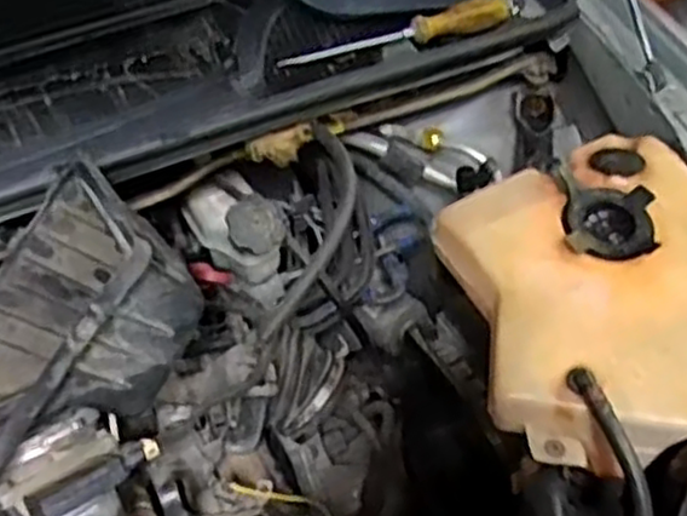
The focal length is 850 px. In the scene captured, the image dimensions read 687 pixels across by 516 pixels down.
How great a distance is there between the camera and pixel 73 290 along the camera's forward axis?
2.416 ft

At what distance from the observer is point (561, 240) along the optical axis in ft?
2.43

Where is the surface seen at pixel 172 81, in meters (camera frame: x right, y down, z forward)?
(-0.169, -0.174, 0.845)

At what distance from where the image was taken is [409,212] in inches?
39.39

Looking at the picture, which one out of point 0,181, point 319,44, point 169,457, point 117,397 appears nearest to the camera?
point 117,397

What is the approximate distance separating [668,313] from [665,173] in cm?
15.3

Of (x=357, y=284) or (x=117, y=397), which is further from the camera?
(x=357, y=284)

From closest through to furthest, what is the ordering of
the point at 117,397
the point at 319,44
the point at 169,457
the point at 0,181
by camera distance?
the point at 117,397
the point at 0,181
the point at 169,457
the point at 319,44

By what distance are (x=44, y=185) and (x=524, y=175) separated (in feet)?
1.39

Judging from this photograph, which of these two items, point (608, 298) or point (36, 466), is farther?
point (608, 298)

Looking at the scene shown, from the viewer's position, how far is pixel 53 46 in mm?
817

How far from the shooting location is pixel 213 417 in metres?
0.82

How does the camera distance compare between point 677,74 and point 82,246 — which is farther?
point 677,74

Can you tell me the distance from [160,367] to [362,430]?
0.45 m

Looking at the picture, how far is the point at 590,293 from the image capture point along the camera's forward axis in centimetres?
71.3

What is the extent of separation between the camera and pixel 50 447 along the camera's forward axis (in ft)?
2.08

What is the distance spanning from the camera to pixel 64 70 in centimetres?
81.8

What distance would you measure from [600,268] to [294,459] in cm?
42.6

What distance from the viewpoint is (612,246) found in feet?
2.47

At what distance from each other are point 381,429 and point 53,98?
516 mm

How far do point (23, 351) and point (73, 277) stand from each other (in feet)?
0.26

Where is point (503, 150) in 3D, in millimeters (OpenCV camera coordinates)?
(190, -127, 1014)

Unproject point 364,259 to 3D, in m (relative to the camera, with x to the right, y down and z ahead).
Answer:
(0.023, 0.002, 0.922)
